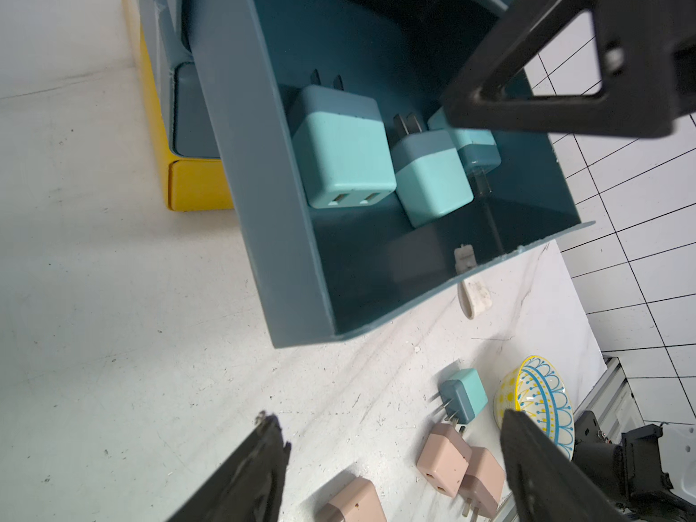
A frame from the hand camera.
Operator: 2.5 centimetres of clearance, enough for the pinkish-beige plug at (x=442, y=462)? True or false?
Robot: False
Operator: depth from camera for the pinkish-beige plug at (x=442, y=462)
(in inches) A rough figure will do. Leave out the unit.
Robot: 11
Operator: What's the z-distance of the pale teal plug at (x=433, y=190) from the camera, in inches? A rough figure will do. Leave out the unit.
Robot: 6
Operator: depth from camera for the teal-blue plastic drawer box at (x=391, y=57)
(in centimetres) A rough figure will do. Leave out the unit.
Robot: 20
